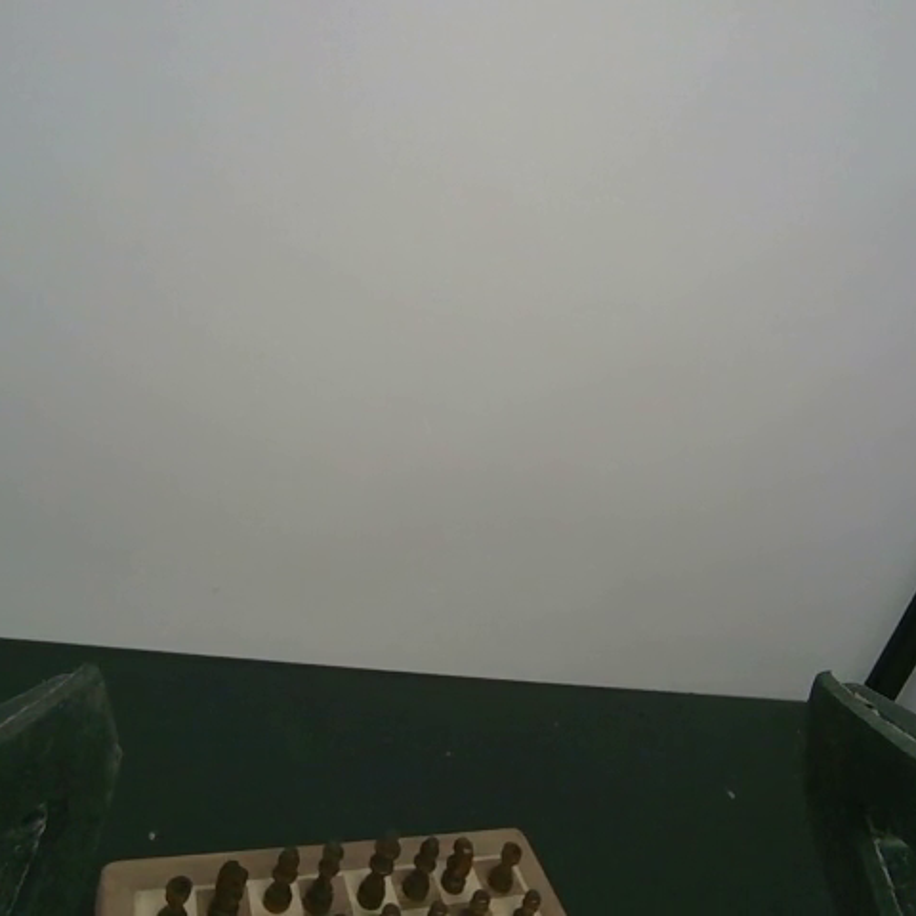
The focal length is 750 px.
[request] Can you see if the board at (132, 886) is left of the fingertips? True or false?
[reply] true
[request] For this image, determine the depth of the board at (132, 886). In centimetres, please. No need to be exact. Reply in plain English.
[reply] It's about 43 centimetres away.
[request] In the wrist camera's image, what's the vertical gap between the board at (132, 886) and the gripper's pointing direction, in centimetres? No need to be exact. Reply in plain English.
[reply] Go 34 centimetres down.
